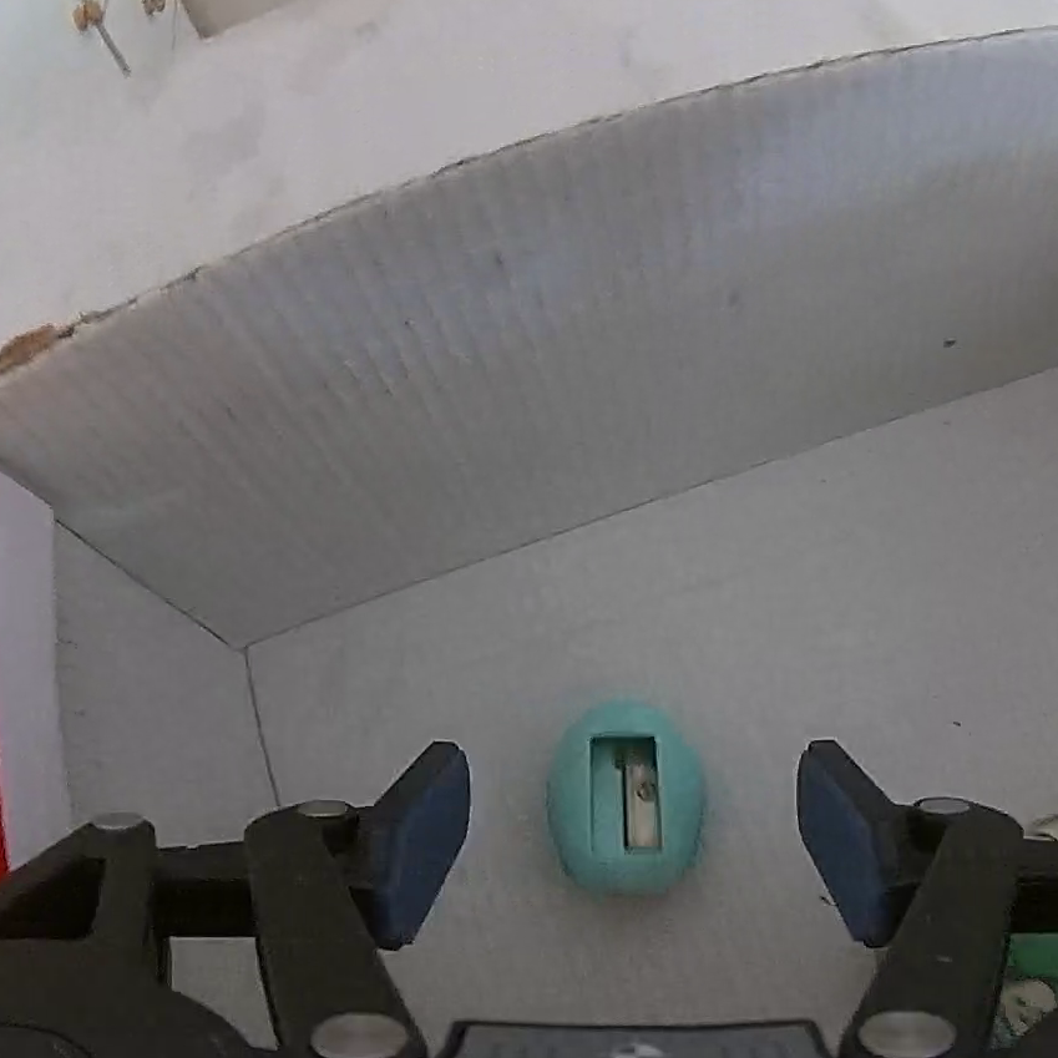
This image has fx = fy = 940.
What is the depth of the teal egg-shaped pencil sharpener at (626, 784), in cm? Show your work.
Physical size ≈ 3.8 cm
Edges: (626, 700), (626, 894)
Size in pixels = 894 - 700 = 194 px
Depth = focal length × physical size / size in pixels = 940 × 3.8 / 194 = 18.4 cm
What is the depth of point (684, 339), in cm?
16.8
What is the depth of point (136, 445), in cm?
14.1
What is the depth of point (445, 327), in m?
0.146
